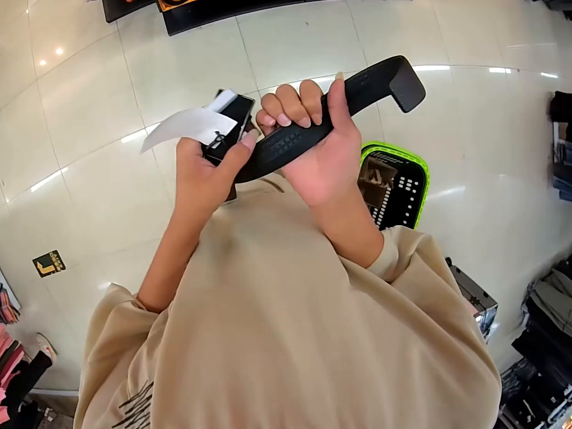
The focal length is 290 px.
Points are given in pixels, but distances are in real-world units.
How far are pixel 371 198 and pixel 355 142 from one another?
1.256 m

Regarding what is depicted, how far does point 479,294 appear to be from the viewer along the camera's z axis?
4.571ft

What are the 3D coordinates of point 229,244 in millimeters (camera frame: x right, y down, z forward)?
(-74, 39, 368)

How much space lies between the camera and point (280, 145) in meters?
0.280

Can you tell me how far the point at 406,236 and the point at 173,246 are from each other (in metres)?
0.328

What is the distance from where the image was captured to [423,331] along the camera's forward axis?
238 mm

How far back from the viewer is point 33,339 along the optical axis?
1.555 meters

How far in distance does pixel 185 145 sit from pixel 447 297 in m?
0.336

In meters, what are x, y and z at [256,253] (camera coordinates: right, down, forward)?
(-0.036, 0.047, 0.344)

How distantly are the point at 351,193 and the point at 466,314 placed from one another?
19.4 centimetres

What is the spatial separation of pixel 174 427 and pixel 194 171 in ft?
0.762

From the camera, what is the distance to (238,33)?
118.3 cm

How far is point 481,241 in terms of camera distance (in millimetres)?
2046

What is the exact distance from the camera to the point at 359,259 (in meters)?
0.359

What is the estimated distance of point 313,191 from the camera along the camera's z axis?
0.975 ft

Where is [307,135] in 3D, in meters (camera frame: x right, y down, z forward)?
(0.022, -0.078, 0.274)

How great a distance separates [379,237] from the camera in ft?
1.210
